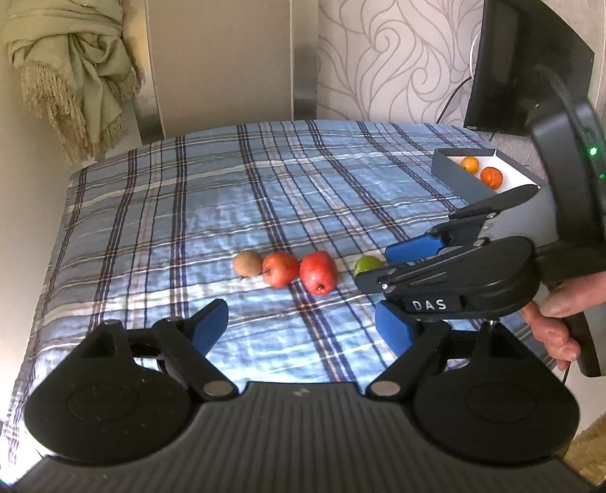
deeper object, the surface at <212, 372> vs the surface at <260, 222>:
the surface at <260, 222>
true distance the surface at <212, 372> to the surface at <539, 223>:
16.5 cm
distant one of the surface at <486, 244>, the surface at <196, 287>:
the surface at <196, 287>
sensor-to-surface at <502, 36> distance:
48.3 cm
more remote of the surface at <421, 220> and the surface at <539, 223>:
the surface at <421, 220>
